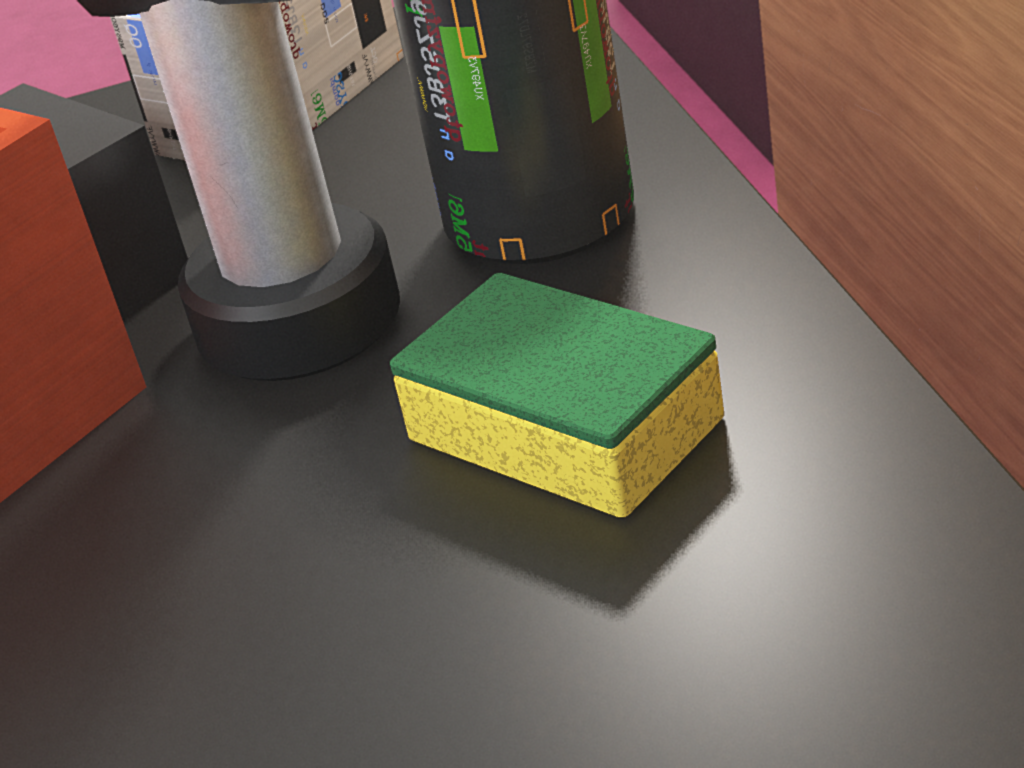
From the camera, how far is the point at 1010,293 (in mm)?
811

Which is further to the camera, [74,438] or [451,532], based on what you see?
[74,438]

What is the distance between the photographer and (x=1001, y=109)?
0.76 m

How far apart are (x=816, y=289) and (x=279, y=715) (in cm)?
26.9

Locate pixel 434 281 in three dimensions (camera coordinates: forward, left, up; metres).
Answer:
(0.715, 0.032, 0.042)

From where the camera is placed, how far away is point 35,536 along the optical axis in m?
0.62

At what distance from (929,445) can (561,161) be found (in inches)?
7.54

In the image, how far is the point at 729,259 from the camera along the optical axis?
69.1cm

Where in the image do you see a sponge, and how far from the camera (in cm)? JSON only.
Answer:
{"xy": [561, 391], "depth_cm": 57.7}

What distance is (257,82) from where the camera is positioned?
0.62m

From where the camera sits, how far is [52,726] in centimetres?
54.1

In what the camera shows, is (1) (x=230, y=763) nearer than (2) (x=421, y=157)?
Yes

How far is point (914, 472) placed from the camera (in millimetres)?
569

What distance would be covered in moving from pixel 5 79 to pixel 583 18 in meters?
2.16

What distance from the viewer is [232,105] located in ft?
2.04

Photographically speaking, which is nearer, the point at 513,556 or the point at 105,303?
the point at 513,556

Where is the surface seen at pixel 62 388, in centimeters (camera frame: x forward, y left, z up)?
(65.2, 16.9, -0.2)

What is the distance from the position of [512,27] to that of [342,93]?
0.23 metres
